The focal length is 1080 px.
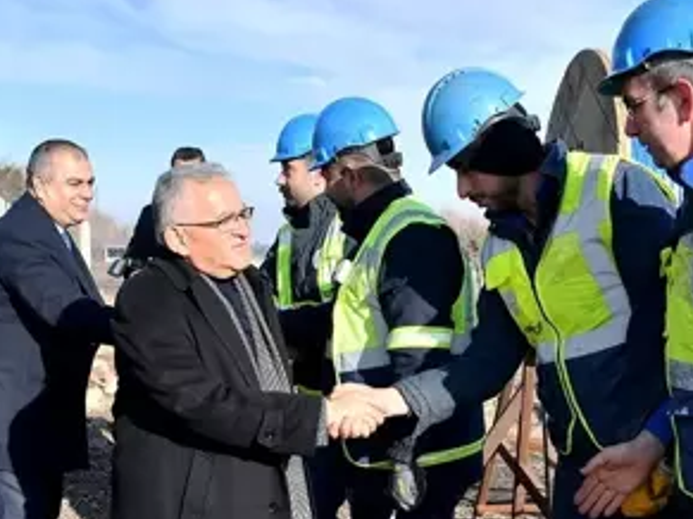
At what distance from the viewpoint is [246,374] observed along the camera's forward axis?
3.19m

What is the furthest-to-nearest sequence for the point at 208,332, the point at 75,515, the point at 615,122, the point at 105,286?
the point at 105,286
the point at 75,515
the point at 615,122
the point at 208,332

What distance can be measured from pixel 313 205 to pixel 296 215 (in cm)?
9

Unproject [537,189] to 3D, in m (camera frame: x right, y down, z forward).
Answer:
(0.56, -0.21, 3.17)

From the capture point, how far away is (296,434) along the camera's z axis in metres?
3.05

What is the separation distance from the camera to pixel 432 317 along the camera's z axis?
360 cm

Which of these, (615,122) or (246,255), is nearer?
(246,255)

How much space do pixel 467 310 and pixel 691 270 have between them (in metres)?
1.32

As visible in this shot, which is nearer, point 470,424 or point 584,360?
point 584,360

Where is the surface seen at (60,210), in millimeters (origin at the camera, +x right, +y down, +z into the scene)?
(-1073, -178, 4253)

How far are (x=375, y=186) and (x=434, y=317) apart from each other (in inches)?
23.8

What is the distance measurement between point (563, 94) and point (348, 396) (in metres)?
3.03

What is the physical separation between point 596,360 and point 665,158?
0.68m

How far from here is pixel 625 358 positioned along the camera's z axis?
3.00 meters

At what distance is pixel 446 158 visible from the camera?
3361mm

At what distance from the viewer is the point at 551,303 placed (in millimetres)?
3090

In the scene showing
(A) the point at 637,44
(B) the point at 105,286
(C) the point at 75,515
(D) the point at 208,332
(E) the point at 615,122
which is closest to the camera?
(A) the point at 637,44

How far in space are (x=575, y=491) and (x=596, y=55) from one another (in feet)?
8.61

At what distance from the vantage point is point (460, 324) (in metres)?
3.66

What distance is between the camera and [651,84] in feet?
8.50

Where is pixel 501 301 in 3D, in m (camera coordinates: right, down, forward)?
(0.50, 0.13, 3.45)

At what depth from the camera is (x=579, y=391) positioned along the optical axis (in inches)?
120
